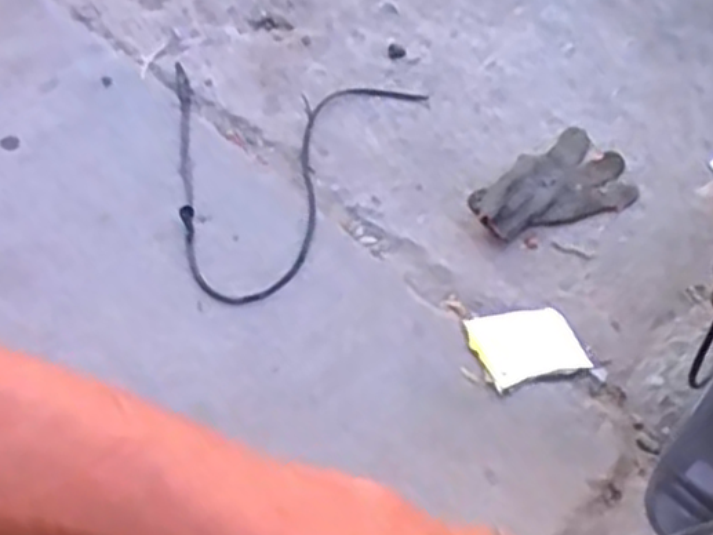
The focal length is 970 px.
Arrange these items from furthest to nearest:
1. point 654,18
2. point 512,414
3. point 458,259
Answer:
1. point 654,18
2. point 458,259
3. point 512,414

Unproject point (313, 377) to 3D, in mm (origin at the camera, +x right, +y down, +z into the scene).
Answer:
(-37, 95, 839)

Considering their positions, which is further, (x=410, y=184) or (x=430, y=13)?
(x=430, y=13)

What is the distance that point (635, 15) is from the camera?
1.121 metres

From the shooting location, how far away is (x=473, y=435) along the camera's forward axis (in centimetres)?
81.3

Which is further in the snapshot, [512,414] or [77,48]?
[77,48]

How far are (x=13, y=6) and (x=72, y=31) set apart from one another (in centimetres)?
7.0

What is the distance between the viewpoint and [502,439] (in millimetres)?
813

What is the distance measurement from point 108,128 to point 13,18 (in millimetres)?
162

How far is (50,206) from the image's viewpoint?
0.909 m

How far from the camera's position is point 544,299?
90.4 centimetres

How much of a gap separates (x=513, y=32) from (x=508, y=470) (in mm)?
525

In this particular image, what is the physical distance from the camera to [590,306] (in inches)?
35.56

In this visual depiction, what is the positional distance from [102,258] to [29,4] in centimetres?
31.1

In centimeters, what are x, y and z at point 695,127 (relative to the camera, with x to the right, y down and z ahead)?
(36.7, -15.1, 102.8)

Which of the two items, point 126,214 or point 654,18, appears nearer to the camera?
point 126,214

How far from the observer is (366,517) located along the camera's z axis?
0.330 metres

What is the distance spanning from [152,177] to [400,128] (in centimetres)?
25.4

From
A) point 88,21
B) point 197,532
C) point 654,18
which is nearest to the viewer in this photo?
point 197,532

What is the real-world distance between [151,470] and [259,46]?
79.5 centimetres

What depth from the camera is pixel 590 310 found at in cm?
90.2

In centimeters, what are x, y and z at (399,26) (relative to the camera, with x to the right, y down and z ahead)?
(4.8, -26.7, 107.0)

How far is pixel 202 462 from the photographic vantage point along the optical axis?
1.050ft
